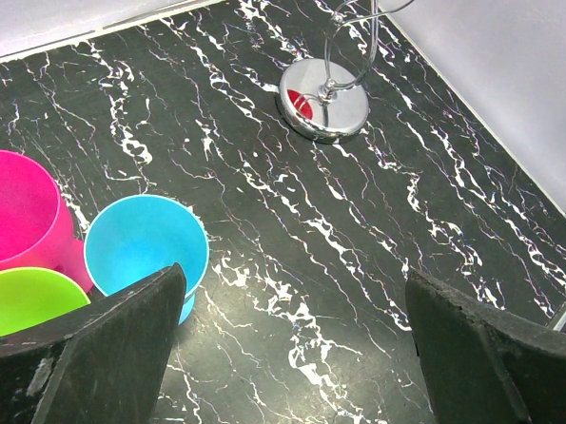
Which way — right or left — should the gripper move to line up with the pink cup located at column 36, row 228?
left
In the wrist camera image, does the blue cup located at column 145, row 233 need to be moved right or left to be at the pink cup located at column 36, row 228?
left
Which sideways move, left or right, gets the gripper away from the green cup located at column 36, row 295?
right
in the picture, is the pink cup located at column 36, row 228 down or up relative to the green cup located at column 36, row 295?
up
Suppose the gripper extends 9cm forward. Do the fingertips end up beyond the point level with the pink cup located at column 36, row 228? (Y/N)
N
